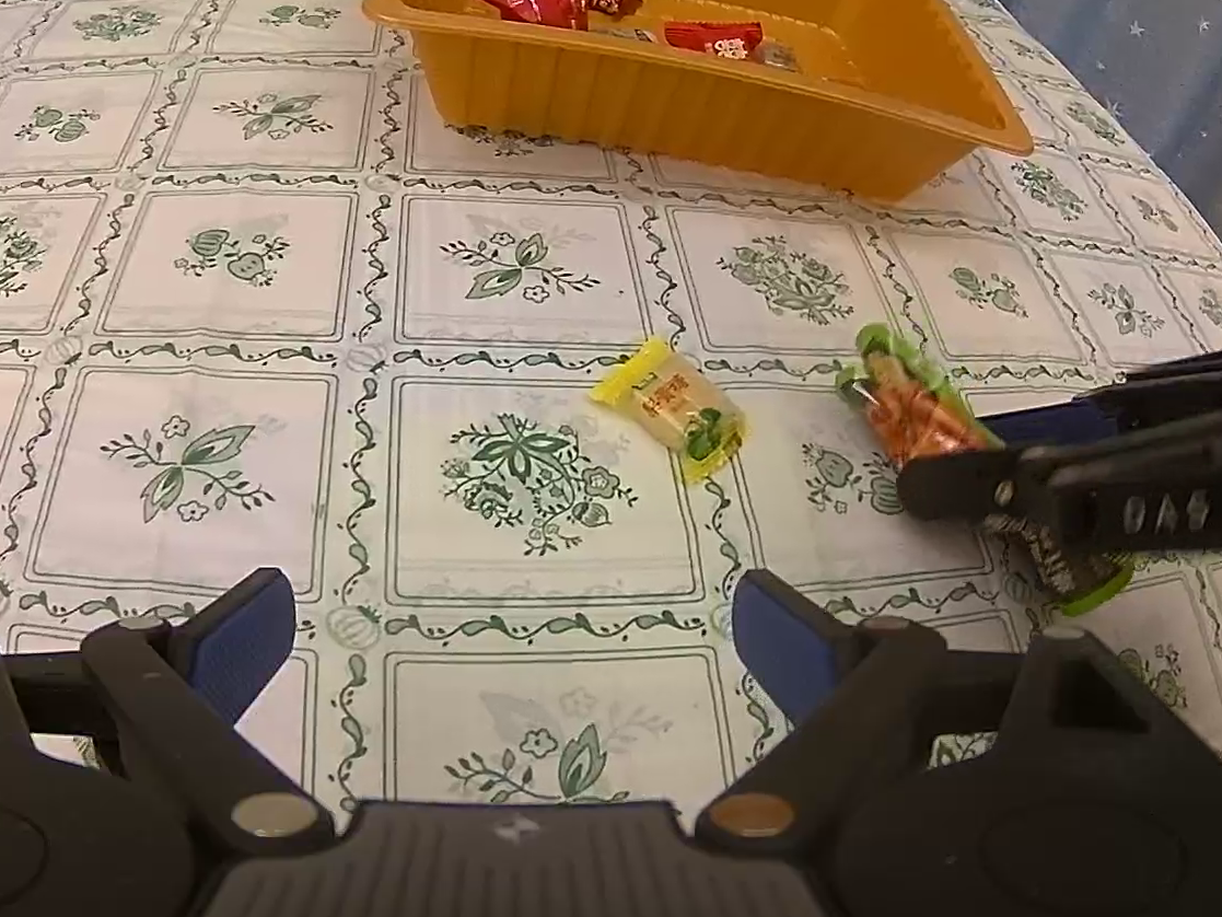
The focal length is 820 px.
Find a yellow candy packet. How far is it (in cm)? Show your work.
Pixel: (655, 389)
Opposite edges: (620, 363), (729, 459)
Size in pixels = sqrt((729 - 620)**2 + (459 - 363)**2) = 145 px
Real size ~ 4.4 cm
Depth = focal length * real size / size in pixels = 820 * 4.4 / 145 = 24.9 cm
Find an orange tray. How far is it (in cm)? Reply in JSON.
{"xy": [515, 72], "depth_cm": 28.9}
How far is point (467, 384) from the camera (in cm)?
24.5
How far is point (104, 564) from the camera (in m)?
0.193
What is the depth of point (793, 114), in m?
0.289
